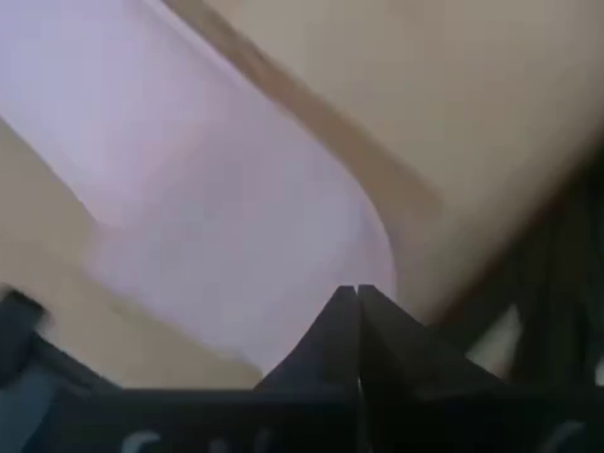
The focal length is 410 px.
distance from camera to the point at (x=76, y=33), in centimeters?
About 18.9 centimeters.
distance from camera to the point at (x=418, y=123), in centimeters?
About 18.7 centimeters.
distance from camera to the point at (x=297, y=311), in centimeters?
About 21.8 centimeters.
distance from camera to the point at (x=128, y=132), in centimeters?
About 20.0 centimeters.
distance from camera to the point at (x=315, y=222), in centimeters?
About 20.4 centimeters.
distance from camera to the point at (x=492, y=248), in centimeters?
About 19.9 centimeters.
